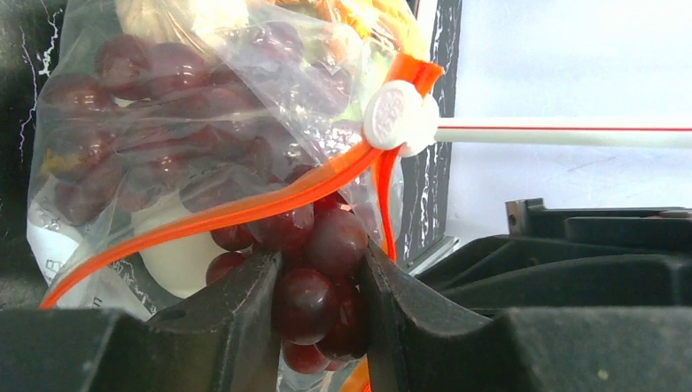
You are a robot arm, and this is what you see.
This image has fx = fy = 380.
**Question:** Please tell me whether the point at (x=477, y=277) or the point at (x=458, y=356) is farther from the camera. Use a full sentence.
**Answer:** Looking at the point at (x=477, y=277) and the point at (x=458, y=356), the one further back is the point at (x=477, y=277).

**Question:** Please tell me whether the point at (x=281, y=242) or the point at (x=566, y=374) is farther from the camera. Use a full sentence.
**Answer:** Looking at the point at (x=281, y=242) and the point at (x=566, y=374), the one further back is the point at (x=281, y=242).

**Question:** Let me know the depth of the point at (x=300, y=113). Tell me briefly.
**Answer:** The point at (x=300, y=113) is at a depth of 0.11 meters.

**Question:** What's the depth of the point at (x=182, y=119) in this frame? Use a full sentence.
**Answer:** The estimated depth of the point at (x=182, y=119) from the camera is 0.11 meters.

**Question:** What's the 3D distance the point at (x=477, y=277) to the point at (x=566, y=374)? Use a full sentence.
**Answer:** Between the point at (x=477, y=277) and the point at (x=566, y=374), the distance is 0.16 meters.

**Question:** Give the depth of the point at (x=302, y=199) relative to the camera. Use a full sentence.
**Answer:** The z-distance from the camera to the point at (x=302, y=199) is 0.11 meters.

**Question:** If you measured straight from the point at (x=300, y=113) to the point at (x=182, y=119) with a ruler, what would you get? Use a full sentence.
**Answer:** The actual distance between the point at (x=300, y=113) and the point at (x=182, y=119) is close to 0.04 meters.

